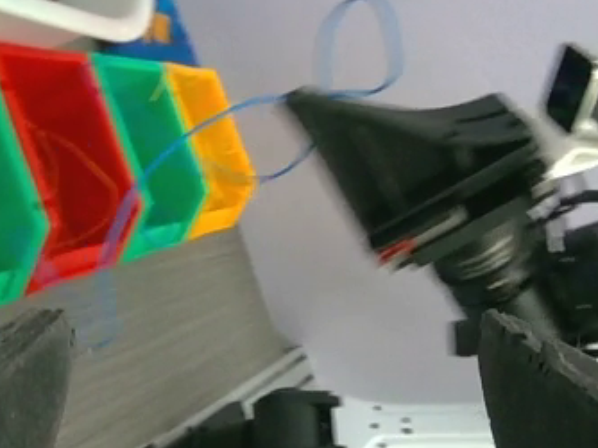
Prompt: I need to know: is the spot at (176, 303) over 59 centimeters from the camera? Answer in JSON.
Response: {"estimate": true}

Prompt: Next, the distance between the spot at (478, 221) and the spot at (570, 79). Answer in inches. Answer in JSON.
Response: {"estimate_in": 3.7}

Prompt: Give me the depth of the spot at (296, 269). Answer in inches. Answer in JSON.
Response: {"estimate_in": 37.6}

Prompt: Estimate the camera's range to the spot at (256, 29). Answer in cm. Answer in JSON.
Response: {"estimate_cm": 94.9}

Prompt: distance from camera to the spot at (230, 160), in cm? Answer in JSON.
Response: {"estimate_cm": 81.4}

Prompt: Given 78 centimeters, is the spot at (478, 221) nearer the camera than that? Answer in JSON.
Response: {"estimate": true}

